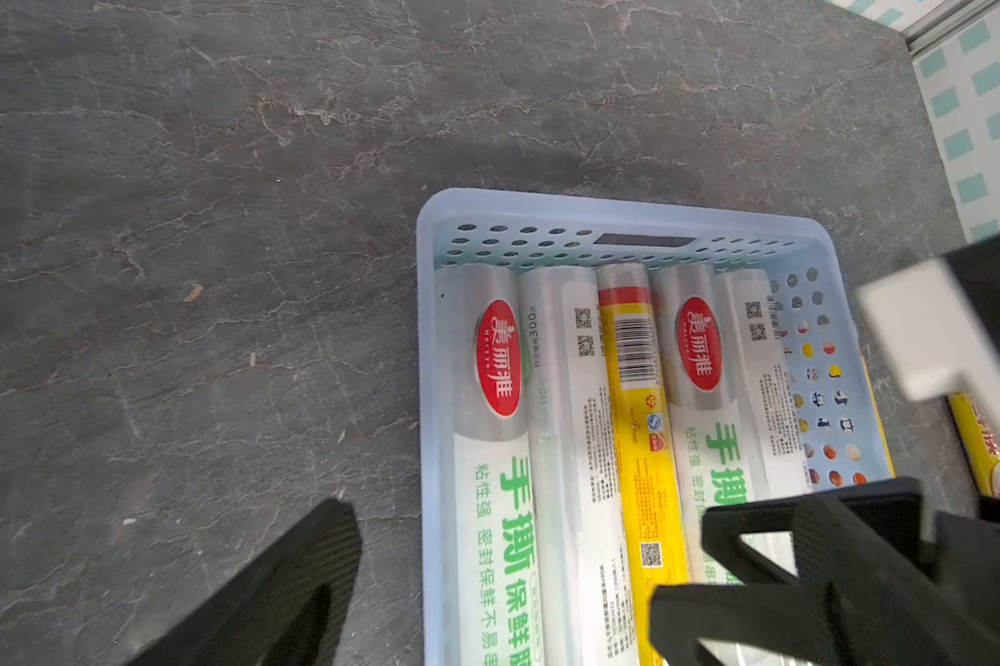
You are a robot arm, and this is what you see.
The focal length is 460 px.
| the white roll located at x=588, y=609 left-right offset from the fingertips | 0.9 cm to the right |
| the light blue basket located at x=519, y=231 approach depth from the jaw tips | 14.2 cm |
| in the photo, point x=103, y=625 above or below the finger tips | Below |
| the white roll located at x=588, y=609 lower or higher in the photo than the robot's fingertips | Lower |
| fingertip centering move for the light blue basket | 2.3 cm to the left / 0.4 cm up |
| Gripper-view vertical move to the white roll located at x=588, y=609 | Down |
